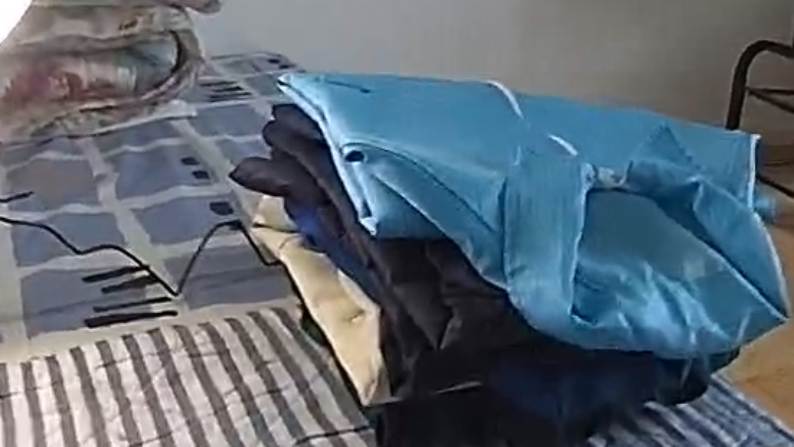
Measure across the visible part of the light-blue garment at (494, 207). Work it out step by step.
Real span ≈ 27.6 cm
Edges: (341, 180), (777, 257)
Span in pixels = √((777 - 341)² + (257 - 180)²) = 443 px
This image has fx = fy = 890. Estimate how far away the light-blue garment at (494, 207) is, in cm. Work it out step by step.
Distance from the camera = focal length × real span / span in pixels = 890 × 27.6 / 443 = 55.4 cm
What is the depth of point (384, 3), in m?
1.96
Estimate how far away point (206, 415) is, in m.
0.65
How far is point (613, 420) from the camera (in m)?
0.65
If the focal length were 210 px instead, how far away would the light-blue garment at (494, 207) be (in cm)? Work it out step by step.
Distance from the camera = focal length × real span / span in pixels = 210 × 27.6 / 443 = 13.1 cm
